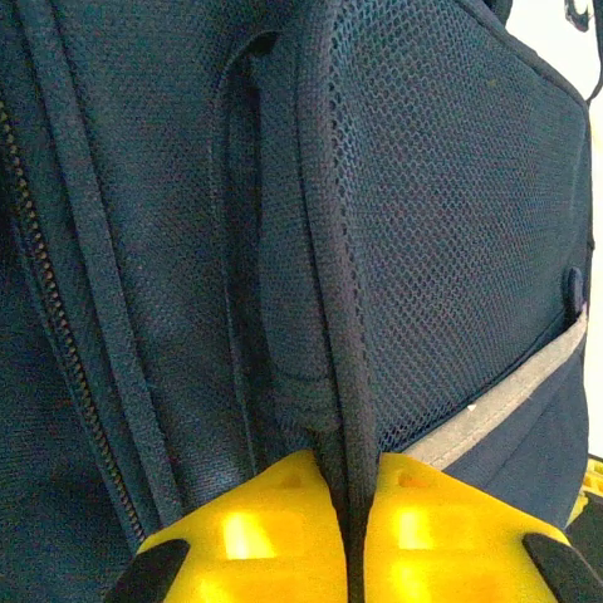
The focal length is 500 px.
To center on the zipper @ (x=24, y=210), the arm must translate left.
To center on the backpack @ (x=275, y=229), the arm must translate left.
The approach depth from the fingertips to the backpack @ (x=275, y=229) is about 1.5 centimeters.
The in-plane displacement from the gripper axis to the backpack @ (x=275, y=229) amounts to 1.5 centimeters left and 4.5 centimeters up.
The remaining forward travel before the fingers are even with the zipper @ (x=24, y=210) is 1.6 centimeters.
